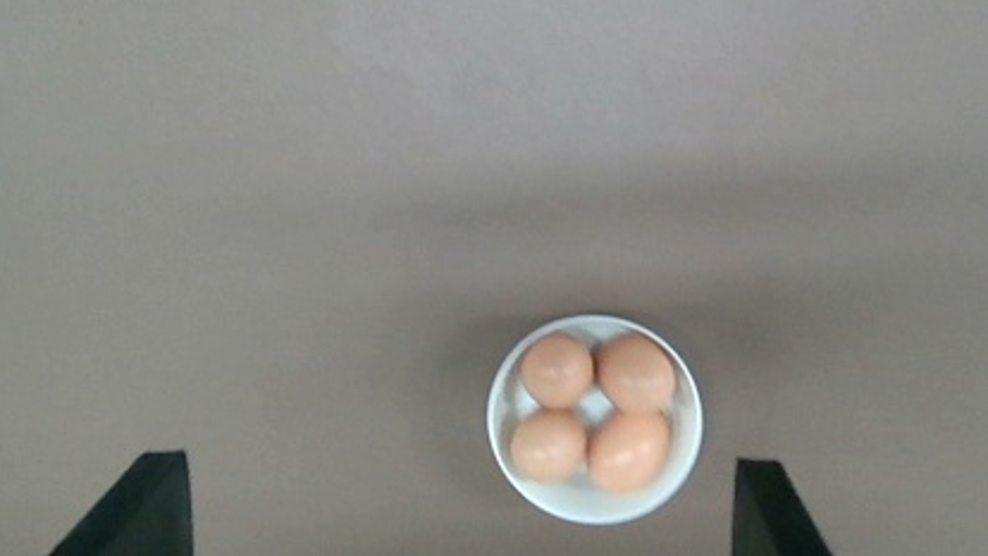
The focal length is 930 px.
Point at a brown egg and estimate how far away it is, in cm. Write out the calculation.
Position in the image: (628, 449)
Edge pixels: (588, 453), (667, 453)
Size in pixels = 667 - 588 = 79 px
Real size ≈ 4.4 cm
Depth = focal length · real size / size in pixels = 930 · 4.4 / 79 = 51.8 cm
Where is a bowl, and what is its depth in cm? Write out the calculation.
Position in the image: (576, 502)
Edge pixels: (488, 419), (702, 419)
Size in pixels = 702 - 488 = 214 px
Real size ≈ 12.2 cm
Depth = focal length · real size / size in pixels = 930 · 12.2 / 214 = 53.0 cm
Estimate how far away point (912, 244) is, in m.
0.55
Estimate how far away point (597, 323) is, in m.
0.54
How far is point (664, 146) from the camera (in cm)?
55.3
